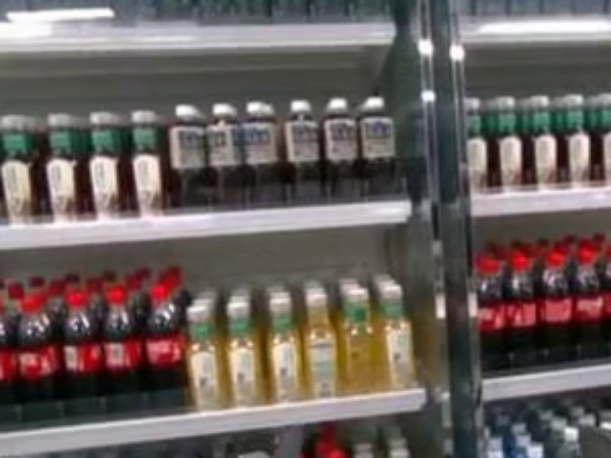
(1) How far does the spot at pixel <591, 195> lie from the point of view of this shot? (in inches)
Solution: Around 51.0 inches
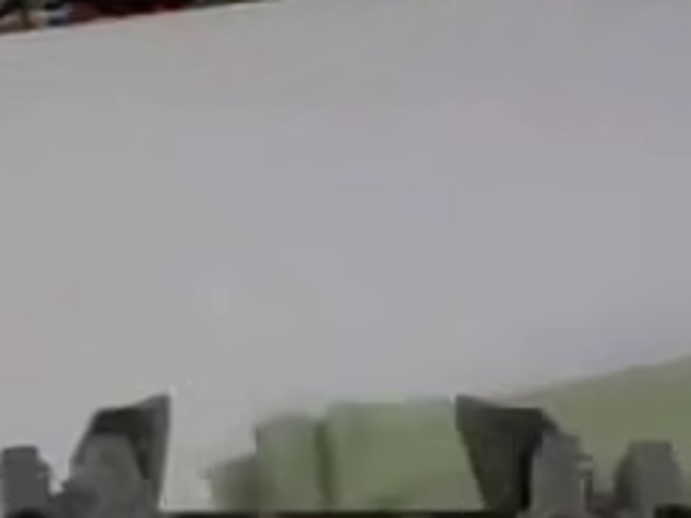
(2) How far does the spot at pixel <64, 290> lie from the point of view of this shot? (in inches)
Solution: Around 13.9 inches
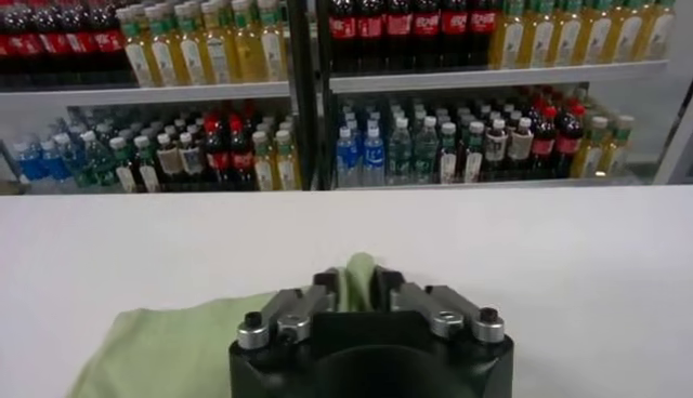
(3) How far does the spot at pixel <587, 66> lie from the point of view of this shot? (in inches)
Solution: Around 36.4 inches
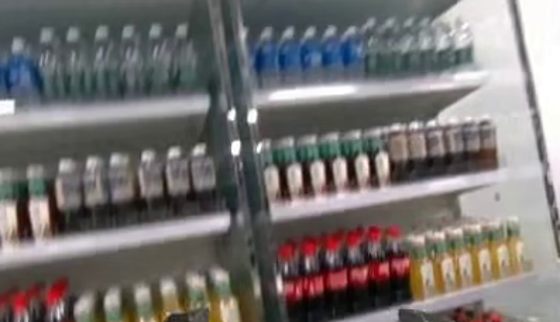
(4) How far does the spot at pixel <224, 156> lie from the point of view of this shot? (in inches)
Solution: Around 48.5 inches
